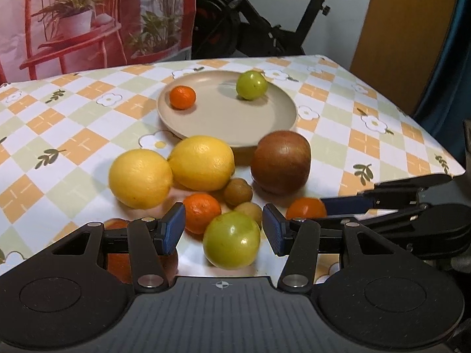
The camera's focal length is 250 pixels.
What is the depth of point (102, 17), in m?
0.766
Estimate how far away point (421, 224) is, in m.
0.112
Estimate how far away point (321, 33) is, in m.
1.287
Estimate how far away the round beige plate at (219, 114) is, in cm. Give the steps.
Real size ≈ 19.4 cm
Opposite edges: (160, 94), (295, 121)
Apparent size = √((295 - 160)² + (121 - 94)²) = 138 px
Depth = focal length × real size / apparent size = 250 × 19.4 / 138 = 35.1 cm
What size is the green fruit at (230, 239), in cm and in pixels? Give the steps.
Real size ≈ 4.3 cm
Opposite edges: (204, 232), (258, 248)
Apparent size = √((258 - 204)² + (248 - 232)²) = 56 px
